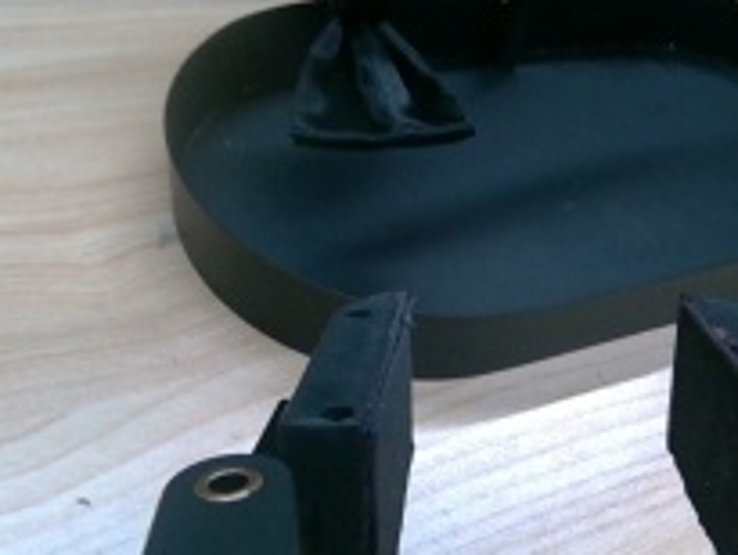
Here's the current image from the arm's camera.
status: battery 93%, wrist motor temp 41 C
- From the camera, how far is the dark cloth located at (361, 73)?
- Approximately 0.204 m
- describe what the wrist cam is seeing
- Two dark gripper jaws in front of a dark, round-ended tray on a light wood-grain surface, with a dark, flared, fabric-like piece hanging at the top.
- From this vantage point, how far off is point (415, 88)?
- Approximately 0.205 m
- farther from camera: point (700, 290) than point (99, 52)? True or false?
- False
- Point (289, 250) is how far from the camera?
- Approximately 0.249 m
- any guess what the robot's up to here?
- It looks like it's working at the tray, maybe picking or placing something, but one frame doesn't settle it.
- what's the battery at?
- 93%
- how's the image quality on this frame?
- It's soft and low-res, with the dark areas losing detail and the lower part of the table looking bright.
